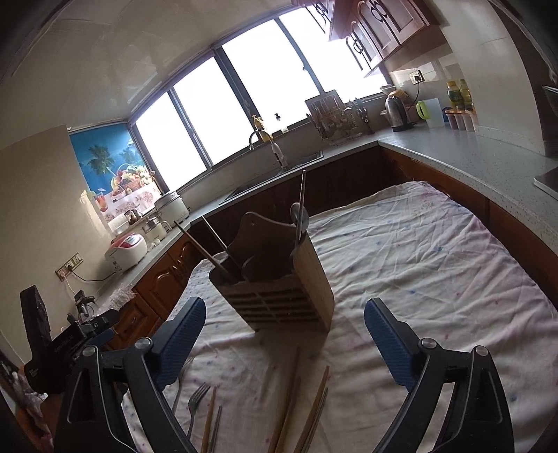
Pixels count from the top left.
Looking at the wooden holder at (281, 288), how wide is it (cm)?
~19.1cm
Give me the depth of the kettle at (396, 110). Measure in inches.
~38.9in
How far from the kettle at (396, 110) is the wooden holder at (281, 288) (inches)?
~50.8in
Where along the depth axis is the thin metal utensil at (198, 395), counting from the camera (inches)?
~10.3in
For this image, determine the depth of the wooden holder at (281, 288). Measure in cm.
~26.4cm
